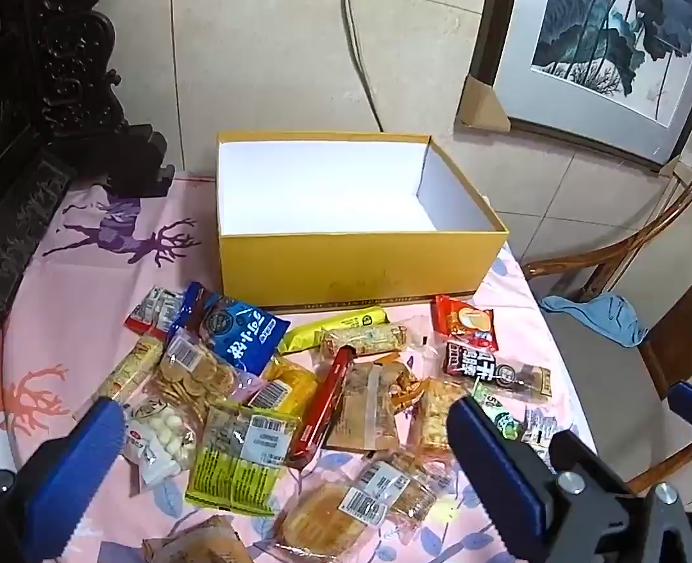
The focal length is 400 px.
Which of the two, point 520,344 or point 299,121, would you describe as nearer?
point 520,344

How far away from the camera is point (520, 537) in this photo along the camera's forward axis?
6.9 centimetres

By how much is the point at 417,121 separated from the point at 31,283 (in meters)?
0.654

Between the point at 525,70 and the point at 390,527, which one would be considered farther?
the point at 525,70

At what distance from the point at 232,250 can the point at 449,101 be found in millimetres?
484

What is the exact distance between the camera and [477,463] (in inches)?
3.74

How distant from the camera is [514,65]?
1.789 ft

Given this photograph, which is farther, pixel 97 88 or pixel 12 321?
pixel 97 88

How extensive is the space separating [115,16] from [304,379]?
1.851 ft

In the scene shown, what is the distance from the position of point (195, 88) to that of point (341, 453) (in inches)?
21.54

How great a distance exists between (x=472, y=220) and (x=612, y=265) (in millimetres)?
643

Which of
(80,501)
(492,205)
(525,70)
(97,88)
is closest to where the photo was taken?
(80,501)

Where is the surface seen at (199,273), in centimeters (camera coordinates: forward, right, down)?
(47.1, -18.4, -1.0)

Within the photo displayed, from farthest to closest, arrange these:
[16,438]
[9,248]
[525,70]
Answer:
[525,70] → [9,248] → [16,438]

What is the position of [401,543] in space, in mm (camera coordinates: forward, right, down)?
(298, 60, 234)

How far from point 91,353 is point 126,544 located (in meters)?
0.214

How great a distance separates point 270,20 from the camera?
1.557 ft

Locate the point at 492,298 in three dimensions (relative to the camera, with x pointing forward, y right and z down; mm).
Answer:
(526, 207, 23)

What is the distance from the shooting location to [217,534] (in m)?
0.248

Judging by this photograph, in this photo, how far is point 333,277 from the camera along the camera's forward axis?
418 millimetres

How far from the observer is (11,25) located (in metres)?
0.286

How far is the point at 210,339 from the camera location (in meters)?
0.384

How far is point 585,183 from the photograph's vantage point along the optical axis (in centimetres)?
80.1
